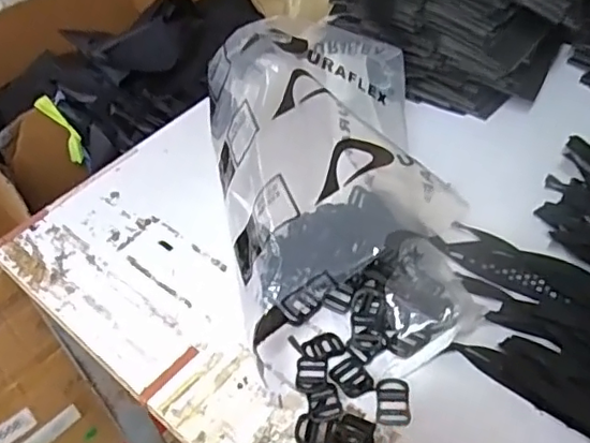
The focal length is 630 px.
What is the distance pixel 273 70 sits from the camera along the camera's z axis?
57.9cm

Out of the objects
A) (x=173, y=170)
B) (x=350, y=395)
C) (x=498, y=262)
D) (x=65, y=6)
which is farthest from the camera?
(x=65, y=6)

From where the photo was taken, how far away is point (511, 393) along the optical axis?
0.504 m

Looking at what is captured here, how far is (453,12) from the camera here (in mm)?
660

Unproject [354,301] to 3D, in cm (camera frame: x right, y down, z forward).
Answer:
(5.4, 7.3, 57.1)

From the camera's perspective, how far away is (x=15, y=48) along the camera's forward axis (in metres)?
1.369

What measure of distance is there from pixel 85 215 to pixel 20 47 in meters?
0.884

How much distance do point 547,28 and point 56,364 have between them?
32.81 inches

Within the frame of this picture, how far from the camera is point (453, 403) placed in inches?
19.80

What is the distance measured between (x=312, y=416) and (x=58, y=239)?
338 millimetres

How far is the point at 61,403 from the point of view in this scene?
1026 millimetres

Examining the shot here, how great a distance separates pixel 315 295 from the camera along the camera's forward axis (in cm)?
57.5

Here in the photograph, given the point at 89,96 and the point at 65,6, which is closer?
the point at 89,96

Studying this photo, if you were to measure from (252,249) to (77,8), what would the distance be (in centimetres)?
114.4

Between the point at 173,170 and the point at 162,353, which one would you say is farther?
the point at 173,170

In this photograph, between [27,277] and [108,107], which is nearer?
[27,277]

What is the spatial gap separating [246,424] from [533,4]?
488mm

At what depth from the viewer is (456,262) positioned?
58.7 cm

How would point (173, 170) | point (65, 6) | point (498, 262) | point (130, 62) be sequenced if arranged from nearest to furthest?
point (498, 262) < point (173, 170) < point (130, 62) < point (65, 6)

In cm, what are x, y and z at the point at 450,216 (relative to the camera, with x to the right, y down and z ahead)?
(15.2, -0.5, 61.6)

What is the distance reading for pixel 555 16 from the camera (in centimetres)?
63.2

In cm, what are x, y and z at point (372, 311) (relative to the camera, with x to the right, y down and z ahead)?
(7.0, 8.1, 56.7)

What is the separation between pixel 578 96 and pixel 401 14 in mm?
242
